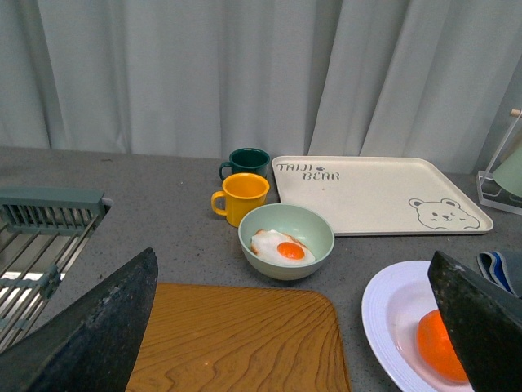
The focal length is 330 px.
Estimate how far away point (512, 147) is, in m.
0.64
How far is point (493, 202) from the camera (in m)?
0.65
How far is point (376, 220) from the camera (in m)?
0.58
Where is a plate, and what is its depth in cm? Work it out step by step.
Location: (364, 195)
Edges: (278, 195), (468, 197)
Span in pixels = √((468 - 278)² + (197 - 195)²) = 190 px
Physical span ≈ 38.3 cm
Depth = focal length × physical span / span in pixels = 330 × 38.3 / 190 = 66.5 cm
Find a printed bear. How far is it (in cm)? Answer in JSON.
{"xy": [444, 214], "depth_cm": 60.9}
